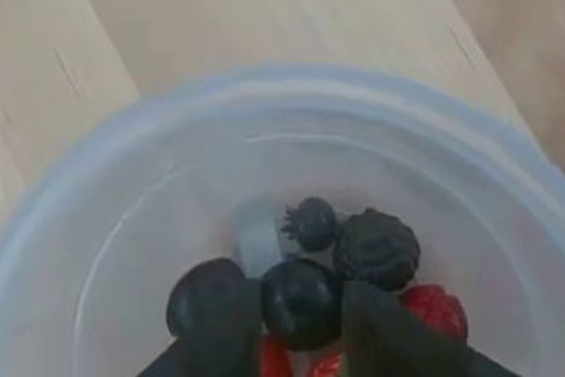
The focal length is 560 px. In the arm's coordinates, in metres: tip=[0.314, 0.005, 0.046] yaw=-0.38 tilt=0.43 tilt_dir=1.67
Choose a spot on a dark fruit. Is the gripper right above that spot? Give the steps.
Dark fruit: pixel (379, 251)
Where the gripper would land: (335, 283)
Gap right in the image ~ 0.013 m
Gap up in the image ~ 0.012 m
Image right, in the arm's axes = (cos(yaw), sin(yaw)) = (cos(-0.38), sin(-0.38)) = (0.929, -0.371)
Image up, in the arm's axes = (-sin(yaw), cos(yaw)) = (0.371, 0.929)
Move = gap right * image right + gap up * image up = 0.013 * (0.929, -0.371) + 0.012 * (0.371, 0.929) = (0.017, 0.006) m
New position = tip + move = (0.314, 0.005) + (0.017, 0.006) = (0.331, 0.011) m
Length of the move = sqrt(0.017**2 + 0.006**2) = 0.018 m
Lined up (within 0.02 m)? 0.018 < 0.02, so yes
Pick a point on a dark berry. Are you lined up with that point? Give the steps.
Dark berry: pixel (310, 228)
Where the gripper would land: (335, 283)
Gap right in the image ~ -0.004 m
Gap up in the image ~ 0.017 m
Image right, in the arm's axes = (cos(yaw), sin(yaw)) = (cos(-0.38), sin(-0.38)) = (0.929, -0.371)
Image up, in the arm's axes = (-sin(yaw), cos(yaw)) = (0.371, 0.929)
Move = gap right * image right + gap up * image up = -0.004 * (0.929, -0.371) + 0.017 * (0.371, 0.929) = (0.003, 0.017) m
New position = tip + move = (0.314, 0.005) + (0.003, 0.017) = (0.317, 0.022) m
Length of the move = sqrt(0.003**2 + 0.017**2) = 0.017 m
Lined up (within 0.02 m)? 0.017 < 0.02, so yes
